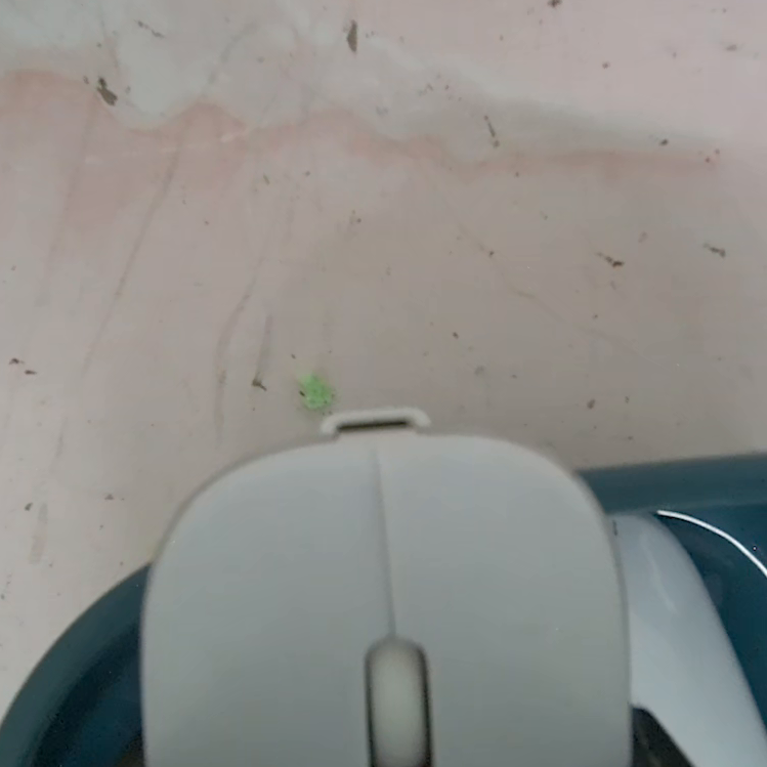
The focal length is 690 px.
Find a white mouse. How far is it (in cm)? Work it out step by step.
Location: (384, 612)
Edges: (142, 702), (629, 702)
Size in the image = 629 - 142 = 487 px
Actual size ~ 5.4 cm
Depth = focal length * actual size / size in the image = 690 * 5.4 / 487 = 7.7 cm
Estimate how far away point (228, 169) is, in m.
0.157
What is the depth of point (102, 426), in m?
0.159
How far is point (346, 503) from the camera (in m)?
0.075
